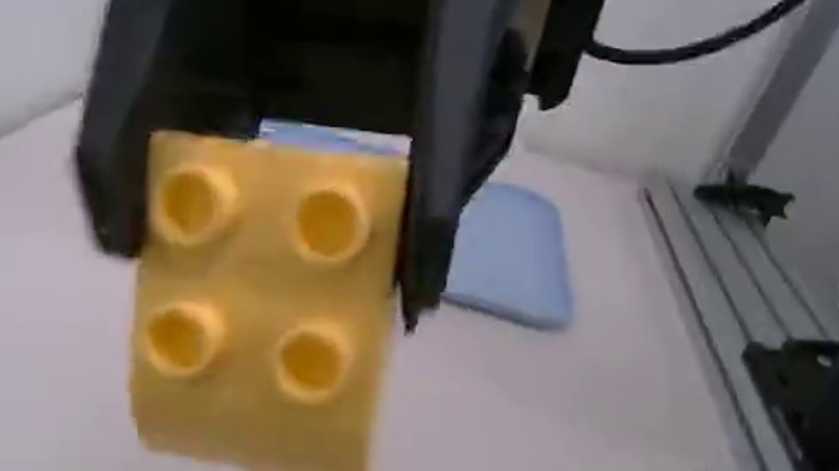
The estimated width of the yellow studded plastic block is 3 centimeters.
